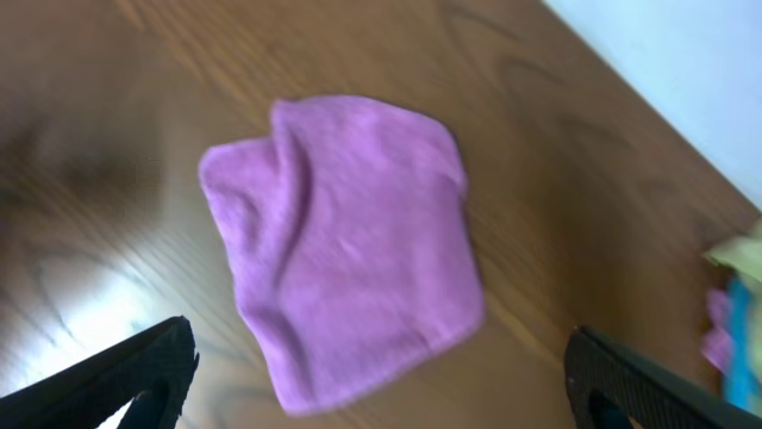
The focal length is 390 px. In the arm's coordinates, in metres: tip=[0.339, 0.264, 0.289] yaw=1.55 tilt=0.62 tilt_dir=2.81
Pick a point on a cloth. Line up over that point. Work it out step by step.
Cloth: at (337, 192)
Spot straight below the gripper: (315, 293)
Gap right in the picture ≈ 0.020 m
Gap up in the picture ≈ 0.100 m
Picture right, in the arm's axes = (cos(yaw), sin(yaw)) = (cos(1.55), sin(1.55)) = (0.021, 1.000)
Picture up, in the arm's axes = (-sin(yaw), cos(yaw)) = (-1.000, 0.021)
Move = gap right × picture right + gap up × picture up = 0.020 × (0.021, 1.000) + 0.100 × (-1.000, 0.021) = (-0.100, 0.022) m
New position = tip + move = (0.339, 0.264) + (-0.100, 0.022) = (0.239, 0.286) m
Distance to move = √((-0.100)² + 0.022²) = 0.102 m
Lined up already (within 0.02 m)? 0.102 ≥ 0.02, so no
